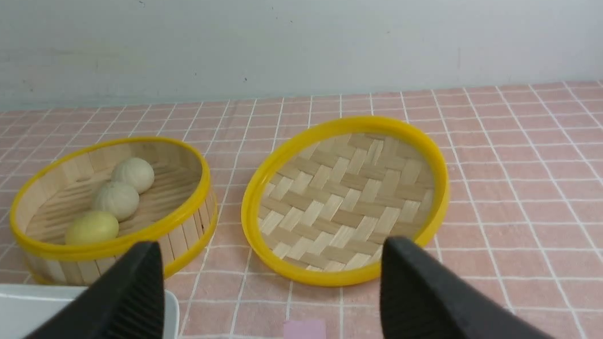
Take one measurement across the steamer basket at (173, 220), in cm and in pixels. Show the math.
True size ≈ 22.3 cm
Edge pixels: (9, 221), (216, 201)
Size in the image = √((216 − 9)² + (221 − 201)²) = 208 px
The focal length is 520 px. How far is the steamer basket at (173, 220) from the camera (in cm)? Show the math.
Depth = focal length × true size / size in the image = 520 × 22.3 / 208 = 55.8 cm
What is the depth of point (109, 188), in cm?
58.1
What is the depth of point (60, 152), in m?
0.820
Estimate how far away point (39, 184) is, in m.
0.633
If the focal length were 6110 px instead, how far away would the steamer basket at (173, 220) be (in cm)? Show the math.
Depth = focal length × true size / size in the image = 6110 × 22.3 / 208 = 655.1 cm
